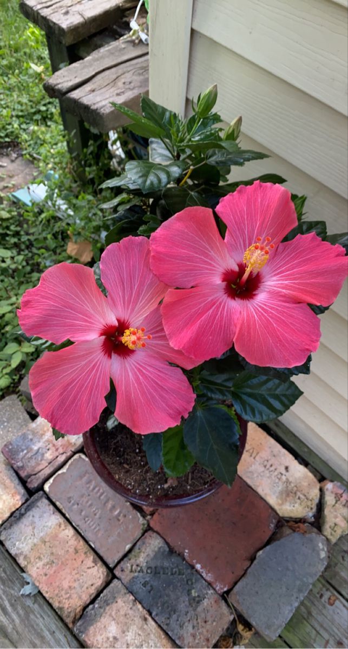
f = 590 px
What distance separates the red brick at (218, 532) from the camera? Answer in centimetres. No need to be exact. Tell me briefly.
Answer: The red brick at (218, 532) appears at a camera distance of 96 centimeters.
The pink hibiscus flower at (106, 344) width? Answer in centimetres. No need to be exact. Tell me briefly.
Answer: The width across the pink hibiscus flower at (106, 344) works out to 17 centimeters.
